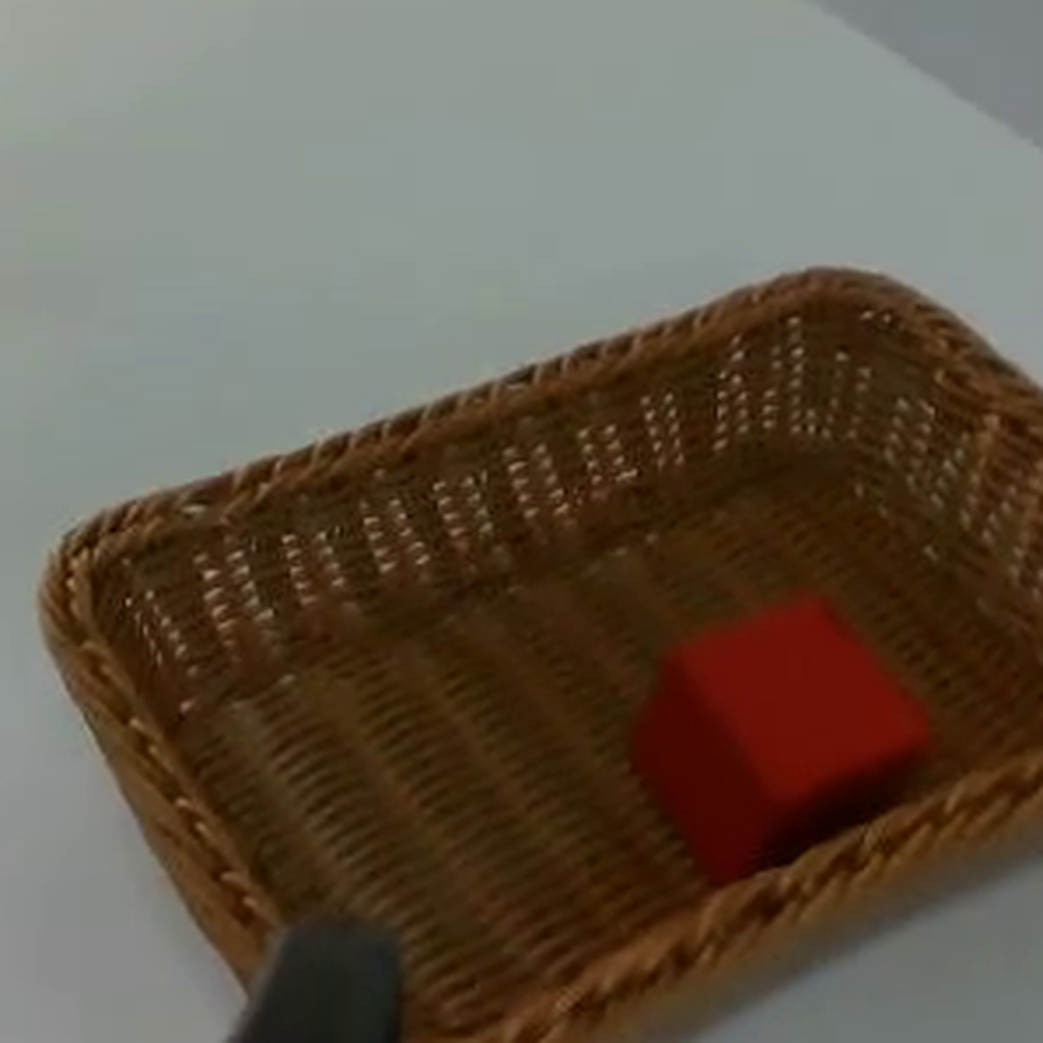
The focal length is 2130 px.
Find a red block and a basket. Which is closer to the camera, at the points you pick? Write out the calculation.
Red block: pixel (775, 733), depth ≈ 52.6 cm
Basket: pixel (355, 663), depth ≈ 60.6 cm
Comparison: 52.6 < 60.6
Closer: red block
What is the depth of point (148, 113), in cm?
82.0
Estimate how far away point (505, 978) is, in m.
0.533
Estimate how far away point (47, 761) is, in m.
0.593
